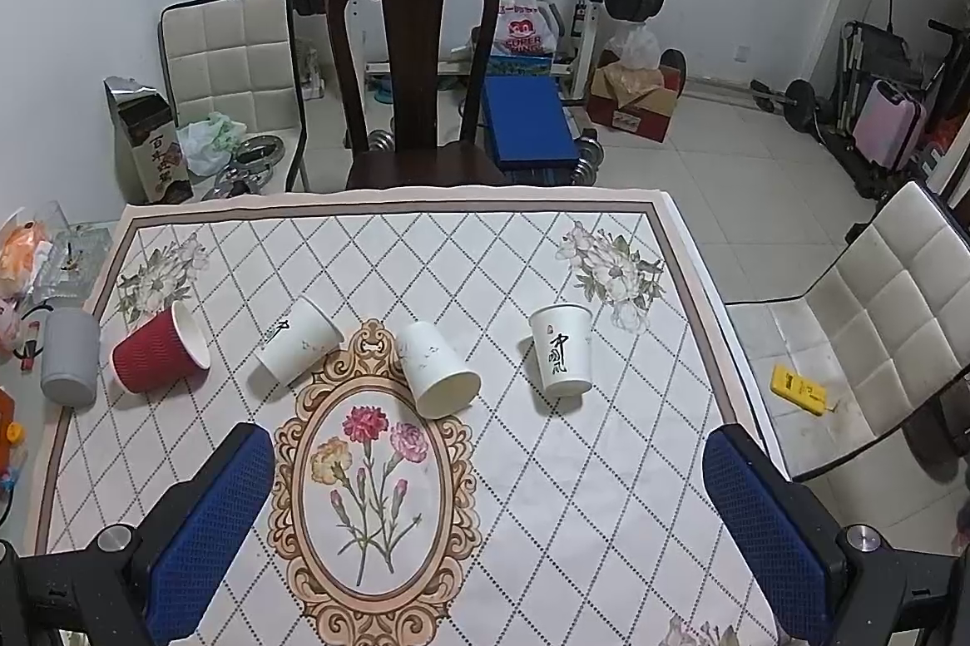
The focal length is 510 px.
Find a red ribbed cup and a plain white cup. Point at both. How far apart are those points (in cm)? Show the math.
Red ribbed cup: pixel (162, 350), depth ≈ 48.1 cm
Plain white cup: pixel (439, 369), depth ≈ 50.3 cm
Difference across the image ≈ 31.2 cm
Depth difference = 50.3 - 48.1 = 2.2 cm
Straight-line distance = √(difference across the image² + depth difference²) = √(31.2² + 2.2²) = 31.3 cm
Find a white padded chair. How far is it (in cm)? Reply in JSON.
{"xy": [901, 315], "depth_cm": 80.3}
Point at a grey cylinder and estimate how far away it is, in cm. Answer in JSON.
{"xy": [71, 357], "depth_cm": 45.8}
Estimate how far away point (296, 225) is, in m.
0.704
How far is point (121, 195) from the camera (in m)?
1.027
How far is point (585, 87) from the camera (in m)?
2.210
